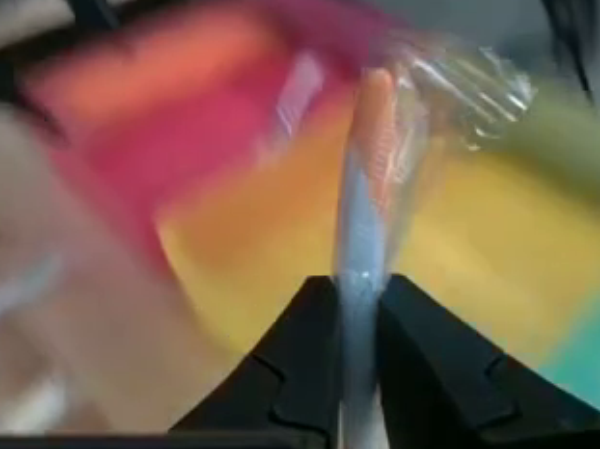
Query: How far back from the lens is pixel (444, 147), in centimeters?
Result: 45.7
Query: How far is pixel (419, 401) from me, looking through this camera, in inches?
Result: 3.0
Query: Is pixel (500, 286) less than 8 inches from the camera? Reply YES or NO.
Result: NO
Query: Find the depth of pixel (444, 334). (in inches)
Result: 3.2
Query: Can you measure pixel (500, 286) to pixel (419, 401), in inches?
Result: 12.3
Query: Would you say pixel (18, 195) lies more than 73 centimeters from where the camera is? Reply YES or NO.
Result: NO
